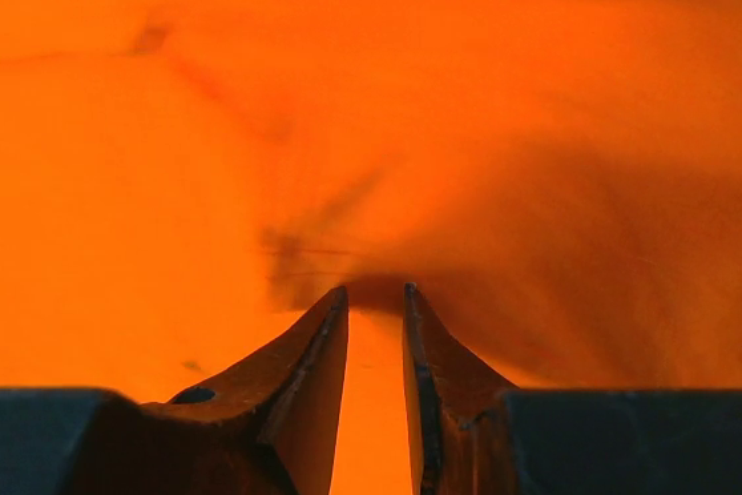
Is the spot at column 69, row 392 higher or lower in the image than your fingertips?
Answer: The spot at column 69, row 392 is lower in the image.
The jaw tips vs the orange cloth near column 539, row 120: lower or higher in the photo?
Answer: The jaw tips are lower in the photo.
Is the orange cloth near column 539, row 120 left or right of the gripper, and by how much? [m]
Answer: Close to 0.037 metres to the right.
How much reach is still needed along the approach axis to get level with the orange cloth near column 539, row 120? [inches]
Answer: Still 0.4 inches.
